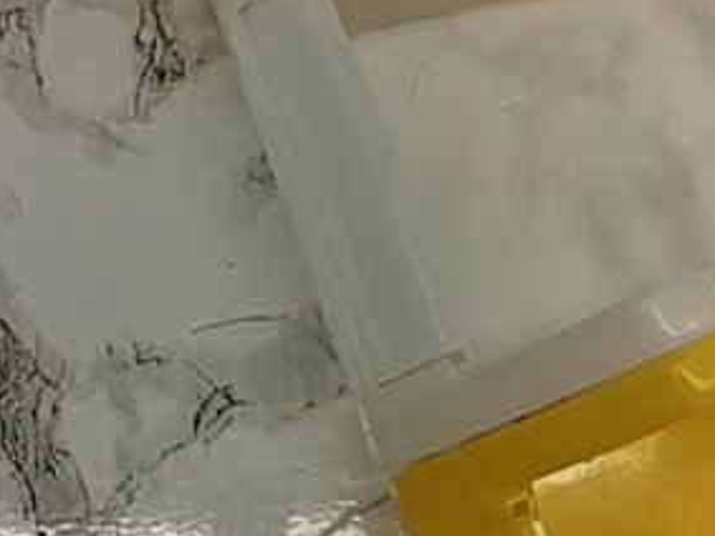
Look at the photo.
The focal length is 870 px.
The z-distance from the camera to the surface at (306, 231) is 182 mm.
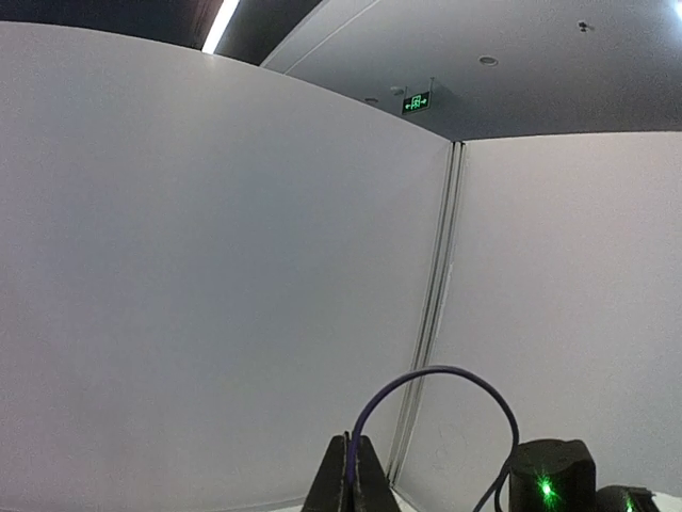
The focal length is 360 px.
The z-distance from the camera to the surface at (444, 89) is 2558 mm.
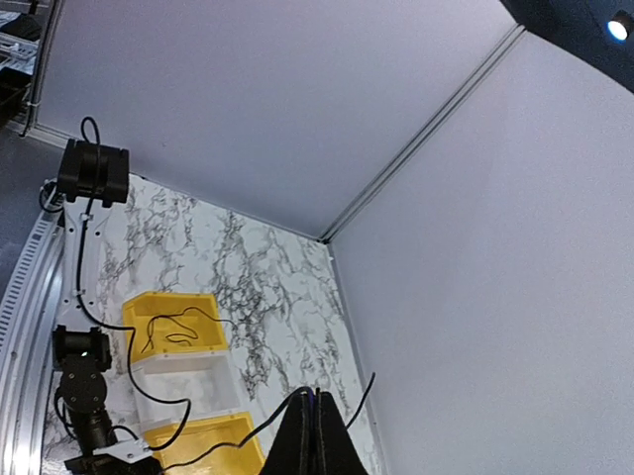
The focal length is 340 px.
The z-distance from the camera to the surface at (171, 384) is 552 mm.
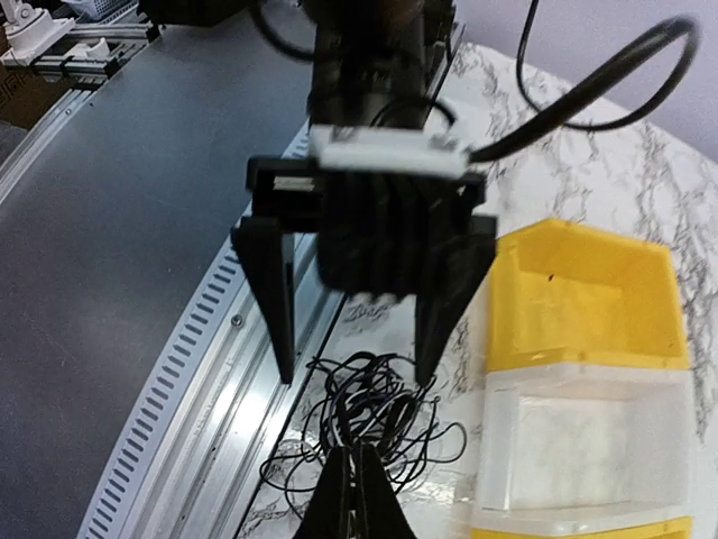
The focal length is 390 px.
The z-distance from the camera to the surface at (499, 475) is 234 mm.
